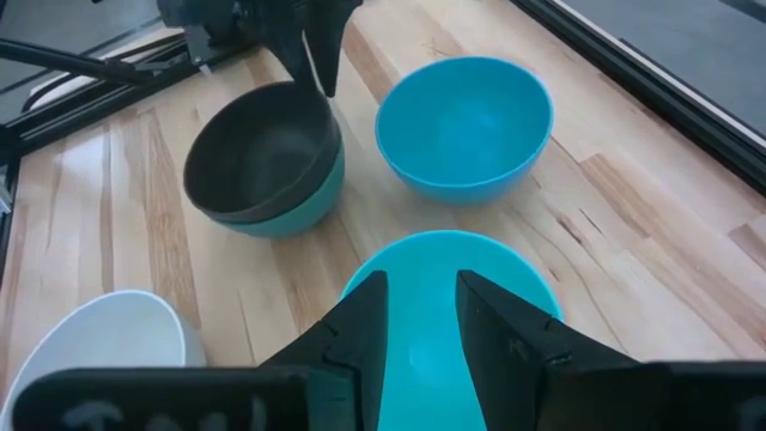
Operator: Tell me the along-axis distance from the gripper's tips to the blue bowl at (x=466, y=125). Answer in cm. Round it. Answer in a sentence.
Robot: The forward distance from the fingertips along the gripper's axis to the blue bowl at (x=466, y=125) is 31 cm.
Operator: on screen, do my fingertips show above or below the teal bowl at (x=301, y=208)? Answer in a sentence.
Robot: In the picture, the fingertips are below the teal bowl at (x=301, y=208).
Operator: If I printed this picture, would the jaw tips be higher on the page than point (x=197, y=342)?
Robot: Yes.
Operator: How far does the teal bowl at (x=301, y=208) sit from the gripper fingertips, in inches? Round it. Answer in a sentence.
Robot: Distance from the claw tips to the teal bowl at (x=301, y=208) is estimated at 9 in.
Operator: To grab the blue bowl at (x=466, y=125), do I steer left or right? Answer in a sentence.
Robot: To grasp the blue bowl at (x=466, y=125), the jaws have to slide right.
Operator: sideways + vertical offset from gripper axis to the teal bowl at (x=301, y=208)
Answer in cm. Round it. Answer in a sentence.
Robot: Move the gripper 8 cm to the left and 5 cm down.
